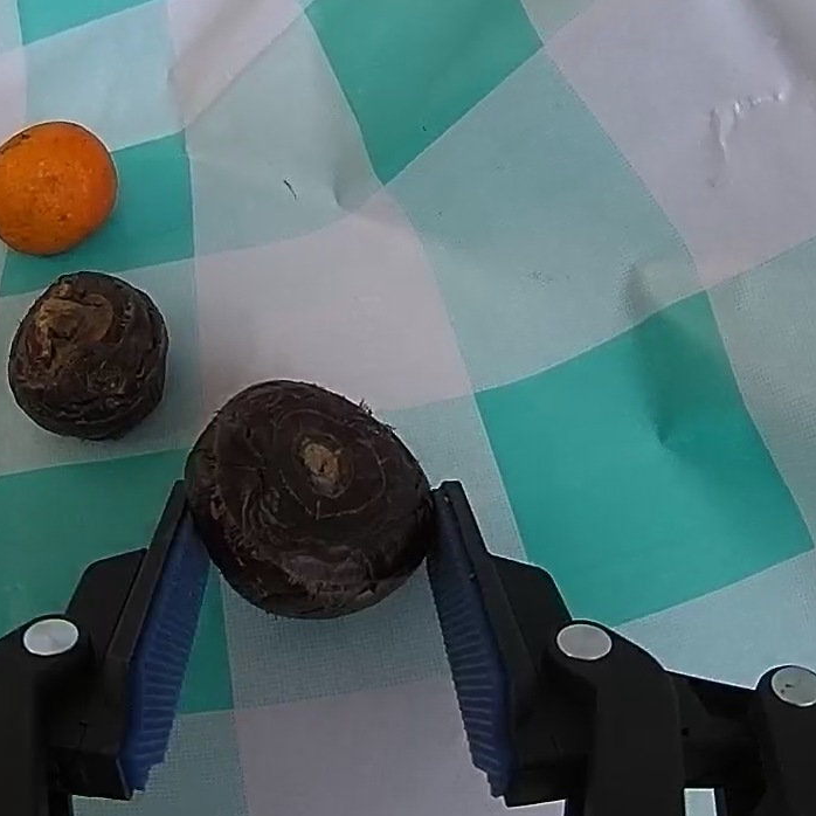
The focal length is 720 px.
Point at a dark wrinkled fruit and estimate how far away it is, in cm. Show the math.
Location: (309, 503)
Endpoints: (217, 413), (394, 589)
Size in the image = √((394 - 217)² + (589 - 413)²) = 250 px
Physical size ≈ 4.1 cm
Distance = focal length × physical size / size in the image = 720 × 4.1 / 250 = 11.8 cm
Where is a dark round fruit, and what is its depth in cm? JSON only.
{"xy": [88, 360], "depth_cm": 14.4}
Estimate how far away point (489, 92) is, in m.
0.142
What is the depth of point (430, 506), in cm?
11.5
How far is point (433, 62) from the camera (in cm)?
15.3
